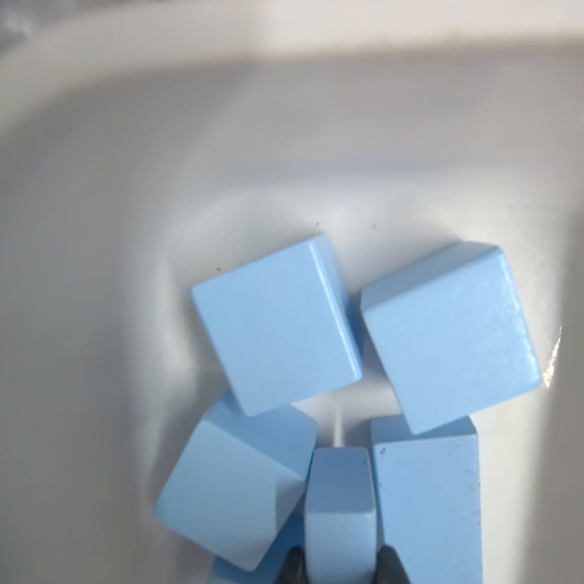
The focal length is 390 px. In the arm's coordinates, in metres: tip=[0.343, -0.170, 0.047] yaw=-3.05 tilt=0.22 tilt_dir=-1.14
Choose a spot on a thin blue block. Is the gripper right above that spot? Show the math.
Thin blue block: pixel (338, 490)
Spot straight below the gripper: (345, 562)
Offset right in the image ≈ -0.001 m
Offset up in the image ≈ 0.022 m
Image right, in the arm's axes = (cos(yaw), sin(yaw)) = (cos(-3.05), sin(-3.05)) = (-0.996, -0.091)
Image up, in the arm's axes = (-sin(yaw), cos(yaw)) = (0.091, -0.996)
Move = offset right × image right + offset up × image up = -0.001 × (-0.996, -0.091) + 0.022 × (0.091, -0.996) = (0.003, -0.022) m
New position = tip + move = (0.343, -0.170) + (0.003, -0.022) = (0.346, -0.192) m
Distance to move = √(0.003² + (-0.022)²) = 0.022 m
Lined up (within 0.02 m)? 0.022 ≥ 0.02, so no
